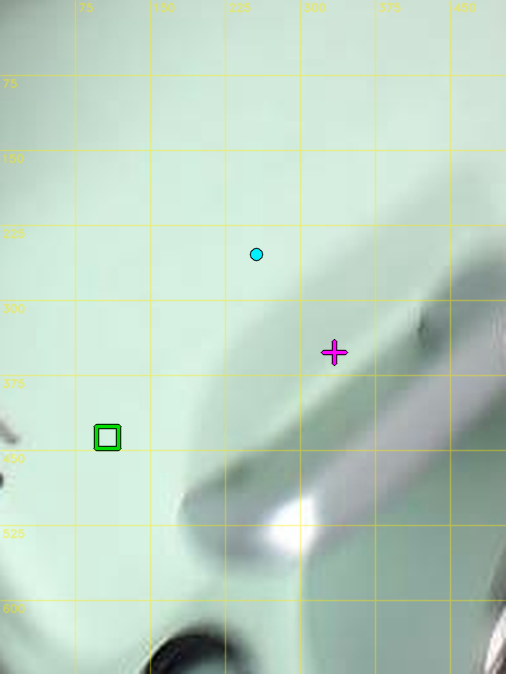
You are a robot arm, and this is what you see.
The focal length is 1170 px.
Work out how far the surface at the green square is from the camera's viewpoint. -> Along the camera's viewing axis, the surface at the green square is 30.9 cm out.
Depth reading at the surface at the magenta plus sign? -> The surface at the magenta plus sign sits 36.2 cm from the camera.
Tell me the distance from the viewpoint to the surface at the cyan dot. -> In this image, the depth of the surface at the cyan dot is roughly 33.9 cm.
